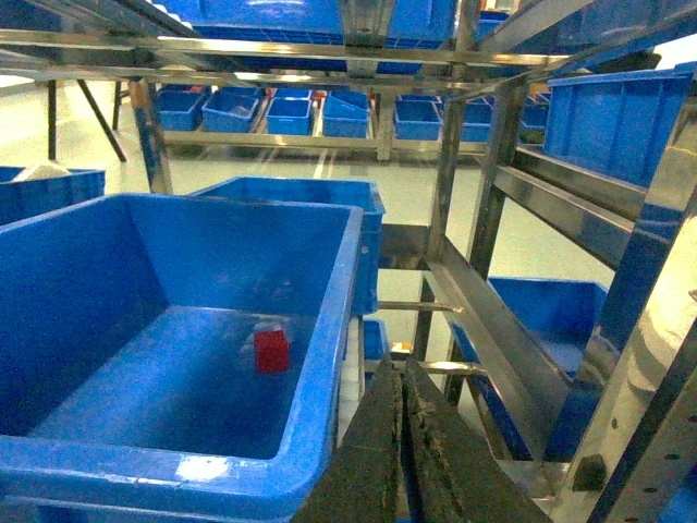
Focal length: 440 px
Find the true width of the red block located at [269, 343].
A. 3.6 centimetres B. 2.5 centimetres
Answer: A
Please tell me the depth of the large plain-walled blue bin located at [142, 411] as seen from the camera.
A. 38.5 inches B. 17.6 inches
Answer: B
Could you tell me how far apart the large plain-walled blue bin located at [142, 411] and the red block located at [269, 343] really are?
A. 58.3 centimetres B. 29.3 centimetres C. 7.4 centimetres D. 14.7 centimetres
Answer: D
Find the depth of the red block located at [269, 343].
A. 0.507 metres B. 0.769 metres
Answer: A
